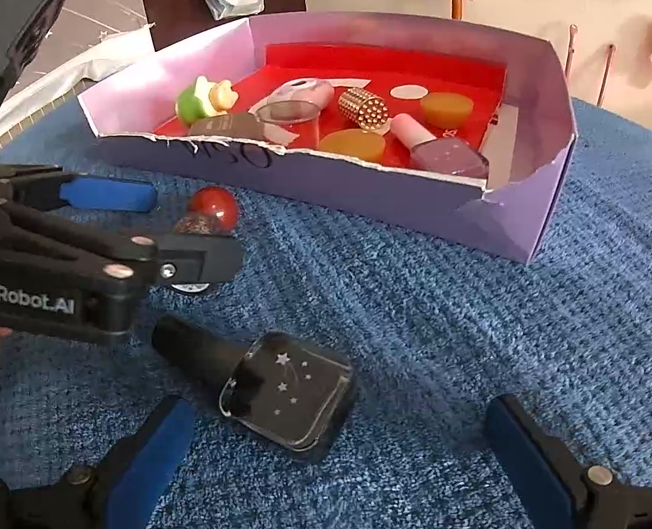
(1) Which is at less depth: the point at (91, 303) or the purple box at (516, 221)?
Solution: Depth-wise, of the point at (91, 303) and the purple box at (516, 221), the nearer is the point at (91, 303).
